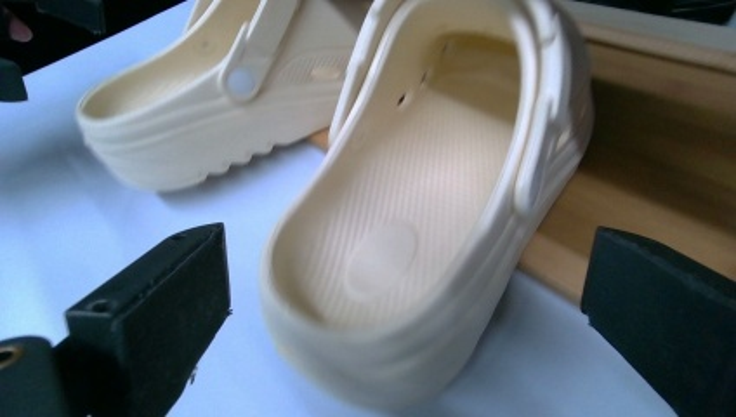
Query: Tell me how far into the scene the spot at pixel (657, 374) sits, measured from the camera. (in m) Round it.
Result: Approximately 0.07 meters
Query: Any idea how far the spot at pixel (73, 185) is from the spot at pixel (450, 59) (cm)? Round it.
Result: Approximately 30 centimeters
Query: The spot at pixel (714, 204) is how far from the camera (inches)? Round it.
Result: Approximately 7 inches
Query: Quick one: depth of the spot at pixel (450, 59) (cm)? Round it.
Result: Approximately 22 centimeters
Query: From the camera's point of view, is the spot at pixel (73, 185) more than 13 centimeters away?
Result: Yes
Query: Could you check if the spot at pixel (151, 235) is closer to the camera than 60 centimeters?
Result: Yes
